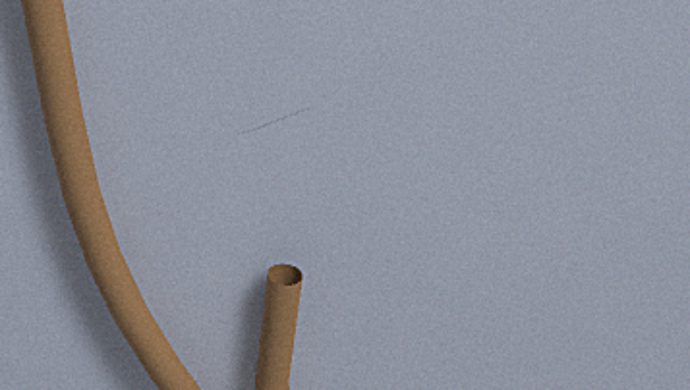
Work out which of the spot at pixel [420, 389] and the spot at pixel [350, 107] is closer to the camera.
The spot at pixel [350, 107].
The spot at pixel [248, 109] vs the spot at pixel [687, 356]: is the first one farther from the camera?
Nope.
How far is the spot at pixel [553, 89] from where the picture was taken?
8.9 inches.
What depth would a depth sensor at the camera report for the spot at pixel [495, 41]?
8.7 inches.
